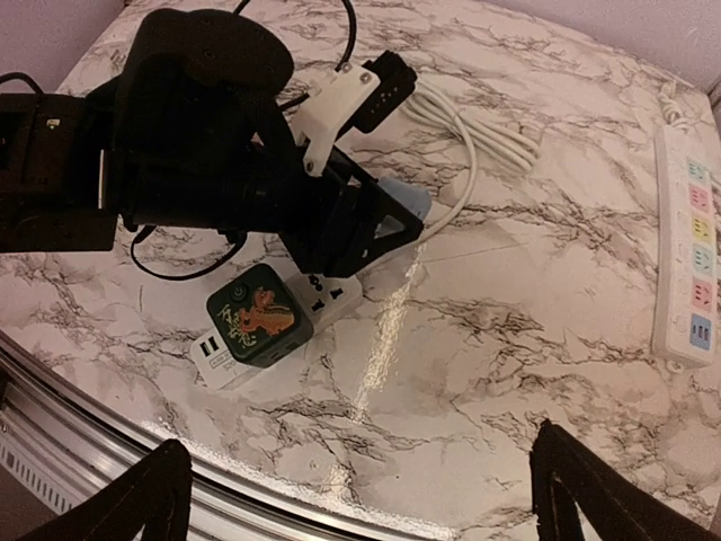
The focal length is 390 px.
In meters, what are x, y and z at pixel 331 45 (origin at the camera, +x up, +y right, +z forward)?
(0.301, -0.026, 0.469)

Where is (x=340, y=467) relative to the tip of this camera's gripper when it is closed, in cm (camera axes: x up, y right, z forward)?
(-11.9, -1.0, 21.2)

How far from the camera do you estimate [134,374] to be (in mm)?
341

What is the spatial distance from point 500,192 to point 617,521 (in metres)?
0.367

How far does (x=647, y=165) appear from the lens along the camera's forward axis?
38.3cm

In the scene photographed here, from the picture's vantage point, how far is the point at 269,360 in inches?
11.33

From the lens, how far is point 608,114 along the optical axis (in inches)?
16.18

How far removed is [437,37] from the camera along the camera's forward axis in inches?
18.32

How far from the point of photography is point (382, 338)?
340 millimetres

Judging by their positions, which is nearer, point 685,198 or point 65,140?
point 65,140

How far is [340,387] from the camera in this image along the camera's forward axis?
1.077 ft

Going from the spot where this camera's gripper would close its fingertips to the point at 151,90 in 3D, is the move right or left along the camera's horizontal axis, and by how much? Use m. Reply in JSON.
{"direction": "left", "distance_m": 0.081}

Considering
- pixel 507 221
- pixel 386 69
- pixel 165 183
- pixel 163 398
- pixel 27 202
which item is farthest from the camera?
pixel 507 221

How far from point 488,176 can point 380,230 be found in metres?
0.176

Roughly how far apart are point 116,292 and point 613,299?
524mm

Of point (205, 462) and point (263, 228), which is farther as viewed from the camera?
point (205, 462)

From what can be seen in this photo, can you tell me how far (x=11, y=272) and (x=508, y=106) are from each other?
27.06 inches

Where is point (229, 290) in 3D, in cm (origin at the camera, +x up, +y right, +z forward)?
(-1.6, -8.7, 26.9)

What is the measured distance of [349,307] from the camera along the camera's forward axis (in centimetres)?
33.4

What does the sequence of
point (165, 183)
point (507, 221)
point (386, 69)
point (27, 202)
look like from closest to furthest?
1. point (27, 202)
2. point (165, 183)
3. point (386, 69)
4. point (507, 221)

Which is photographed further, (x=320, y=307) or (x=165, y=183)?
(x=320, y=307)

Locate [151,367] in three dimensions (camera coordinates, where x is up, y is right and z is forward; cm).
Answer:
(-9.9, -19.8, 34.3)

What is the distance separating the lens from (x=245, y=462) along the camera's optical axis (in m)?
0.310

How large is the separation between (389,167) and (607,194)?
0.836 feet

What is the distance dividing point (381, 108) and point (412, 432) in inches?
10.09

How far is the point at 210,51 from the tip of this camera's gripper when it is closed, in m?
0.154

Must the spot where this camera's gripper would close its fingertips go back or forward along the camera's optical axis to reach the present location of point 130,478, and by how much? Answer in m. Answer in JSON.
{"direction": "back", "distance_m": 0.025}
